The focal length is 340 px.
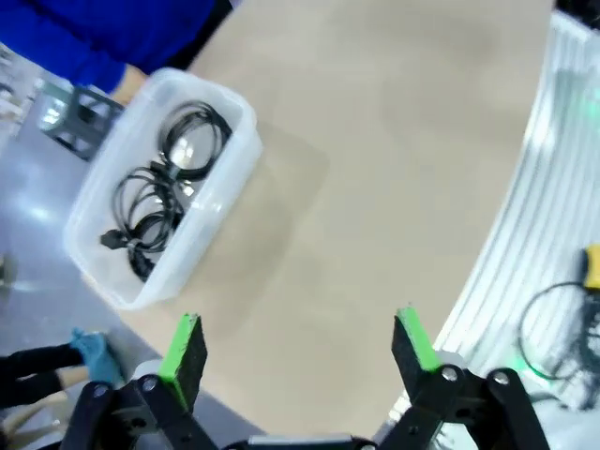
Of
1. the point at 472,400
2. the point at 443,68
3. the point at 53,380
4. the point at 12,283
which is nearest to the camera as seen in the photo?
the point at 472,400

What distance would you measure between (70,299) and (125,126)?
1737 mm

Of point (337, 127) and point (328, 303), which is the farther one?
point (337, 127)

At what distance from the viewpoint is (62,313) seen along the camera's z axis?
1696 mm

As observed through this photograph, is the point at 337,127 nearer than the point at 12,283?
Yes

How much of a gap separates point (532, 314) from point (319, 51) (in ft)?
2.01

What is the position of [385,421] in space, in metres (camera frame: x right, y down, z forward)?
(0.124, 0.272, 0.422)

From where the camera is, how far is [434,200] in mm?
451

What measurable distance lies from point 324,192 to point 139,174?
11.89 inches

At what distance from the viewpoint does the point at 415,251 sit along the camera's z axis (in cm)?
44.6

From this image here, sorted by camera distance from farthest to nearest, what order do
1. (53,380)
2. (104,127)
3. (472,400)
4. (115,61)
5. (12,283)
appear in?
(12,283) > (104,127) > (53,380) > (115,61) > (472,400)

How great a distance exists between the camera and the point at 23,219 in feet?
6.31

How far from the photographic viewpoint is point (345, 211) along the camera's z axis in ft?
1.57

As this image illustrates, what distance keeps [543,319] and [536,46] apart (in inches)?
19.80

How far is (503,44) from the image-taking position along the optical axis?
1.497ft

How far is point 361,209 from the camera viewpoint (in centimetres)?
47.4

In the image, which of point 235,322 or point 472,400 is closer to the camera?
point 472,400

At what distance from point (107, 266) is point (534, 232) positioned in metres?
0.76

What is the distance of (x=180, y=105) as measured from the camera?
487mm

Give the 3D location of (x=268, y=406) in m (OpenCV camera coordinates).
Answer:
(-0.045, 0.260, 0.458)

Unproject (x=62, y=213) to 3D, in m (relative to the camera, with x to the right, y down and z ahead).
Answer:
(-1.517, -0.115, 1.808)

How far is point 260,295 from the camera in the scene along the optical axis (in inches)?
19.20

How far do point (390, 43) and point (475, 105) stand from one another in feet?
0.59
